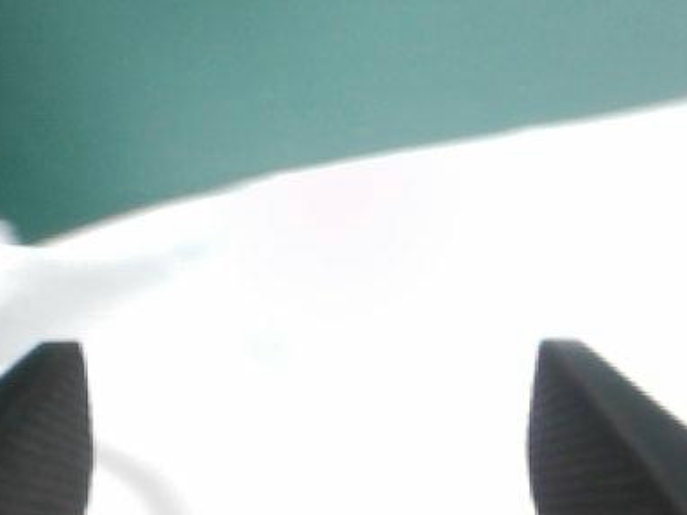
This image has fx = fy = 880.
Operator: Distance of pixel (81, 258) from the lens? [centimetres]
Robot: That's 24.0 centimetres.
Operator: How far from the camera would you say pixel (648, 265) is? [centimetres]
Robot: 25.9 centimetres.
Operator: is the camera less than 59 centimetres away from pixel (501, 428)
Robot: Yes.
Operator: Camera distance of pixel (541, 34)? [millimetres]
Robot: About 267 millimetres.
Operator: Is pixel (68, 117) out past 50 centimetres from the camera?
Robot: No.
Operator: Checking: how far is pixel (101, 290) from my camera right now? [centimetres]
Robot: I'd say 24.0 centimetres.
